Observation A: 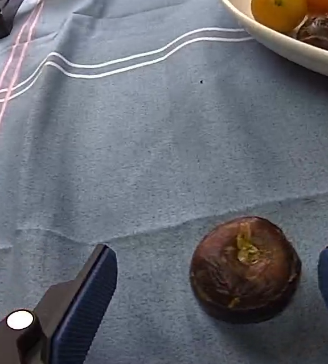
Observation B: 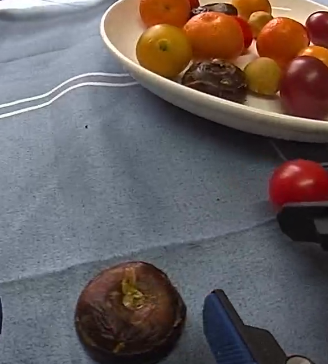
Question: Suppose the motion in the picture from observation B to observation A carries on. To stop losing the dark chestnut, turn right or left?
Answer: right

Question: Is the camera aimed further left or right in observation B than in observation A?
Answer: right

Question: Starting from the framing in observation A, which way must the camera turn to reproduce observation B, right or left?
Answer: right

